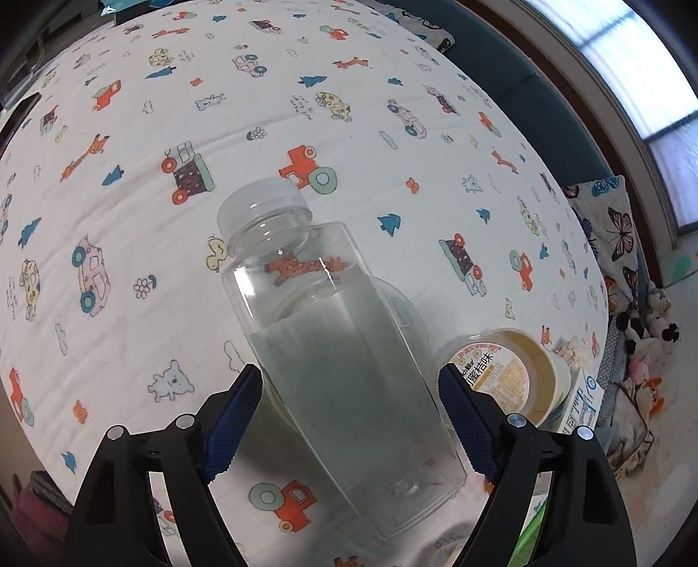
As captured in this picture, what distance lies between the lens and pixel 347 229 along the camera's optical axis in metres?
0.167

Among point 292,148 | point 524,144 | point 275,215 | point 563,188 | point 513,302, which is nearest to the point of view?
point 275,215

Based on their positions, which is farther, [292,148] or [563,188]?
[563,188]

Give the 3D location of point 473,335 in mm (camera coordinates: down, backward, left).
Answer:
(30, -189, -96)

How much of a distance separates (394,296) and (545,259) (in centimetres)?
22.8

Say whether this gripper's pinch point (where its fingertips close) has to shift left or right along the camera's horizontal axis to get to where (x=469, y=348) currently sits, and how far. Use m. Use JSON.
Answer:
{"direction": "right", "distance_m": 0.078}

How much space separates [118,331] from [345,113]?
0.761 feet

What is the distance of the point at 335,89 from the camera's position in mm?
195

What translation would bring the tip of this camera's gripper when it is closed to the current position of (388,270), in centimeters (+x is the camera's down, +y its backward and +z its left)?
(-5.2, -4.2, -2.7)

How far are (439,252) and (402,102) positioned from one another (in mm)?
168

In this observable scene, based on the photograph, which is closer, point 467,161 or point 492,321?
point 492,321

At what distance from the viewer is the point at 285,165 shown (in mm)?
162

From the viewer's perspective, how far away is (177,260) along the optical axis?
0.424 ft

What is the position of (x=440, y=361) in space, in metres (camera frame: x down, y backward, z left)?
(0.044, -0.173, -0.063)

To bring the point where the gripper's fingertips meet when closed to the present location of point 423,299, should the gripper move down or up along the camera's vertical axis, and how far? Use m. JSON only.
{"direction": "up", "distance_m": 0.033}

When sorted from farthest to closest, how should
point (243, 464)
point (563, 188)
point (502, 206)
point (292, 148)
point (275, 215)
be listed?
point (563, 188) → point (502, 206) → point (292, 148) → point (243, 464) → point (275, 215)

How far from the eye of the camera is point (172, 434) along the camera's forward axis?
61 mm

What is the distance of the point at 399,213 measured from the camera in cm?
18.5

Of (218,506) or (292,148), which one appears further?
(292,148)

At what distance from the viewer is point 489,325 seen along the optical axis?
19.6 centimetres

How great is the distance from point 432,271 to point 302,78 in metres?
0.213

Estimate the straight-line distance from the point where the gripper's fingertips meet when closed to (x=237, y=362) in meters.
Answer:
0.059

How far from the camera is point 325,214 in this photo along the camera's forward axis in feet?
0.541

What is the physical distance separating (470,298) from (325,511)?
0.604 feet

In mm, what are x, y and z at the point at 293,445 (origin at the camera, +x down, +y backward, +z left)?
(84, -133, 31)

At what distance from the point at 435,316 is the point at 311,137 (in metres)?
0.158

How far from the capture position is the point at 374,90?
21.0 cm
